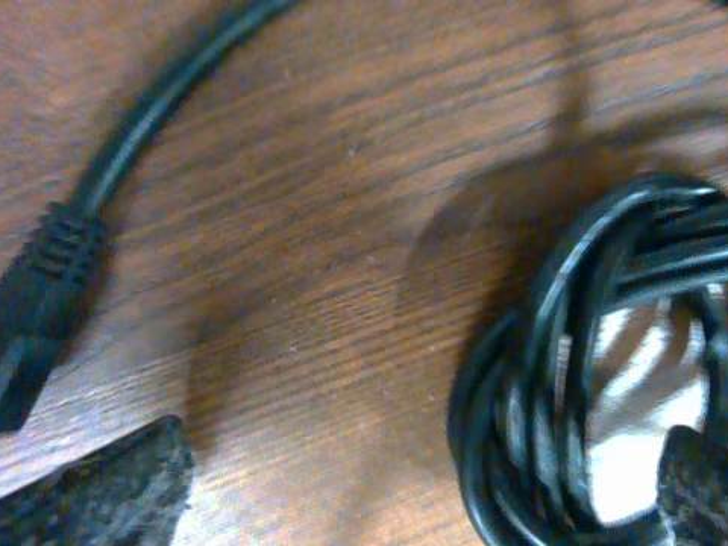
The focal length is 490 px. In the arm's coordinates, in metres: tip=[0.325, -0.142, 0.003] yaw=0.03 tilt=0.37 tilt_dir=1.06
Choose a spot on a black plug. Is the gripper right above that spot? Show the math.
Black plug: pixel (31, 311)
Where the gripper would land: (416, 412)
Gap right in the image ≈ -0.069 m
Gap up in the image ≈ 0.028 m
Image right, in the arm's axes = (cos(yaw), sin(yaw)) = (cos(0.03), sin(0.03)) = (1.000, 0.030)
Image up, in the arm's axes = (-sin(yaw), cos(yaw)) = (-0.030, 1.000)
Move = gap right × image right + gap up × image up = -0.069 × (1.000, 0.030) + 0.028 × (-0.030, 1.000) = (-0.070, 0.026) m
Target = tip + move = (0.325, -0.142) + (-0.070, 0.026) = (0.255, -0.116) m
Length of the move = √((-0.070)² + 0.026²) = 0.075 m
Lined up (within 0.02 m)? 0.075 ≥ 0.02, so no
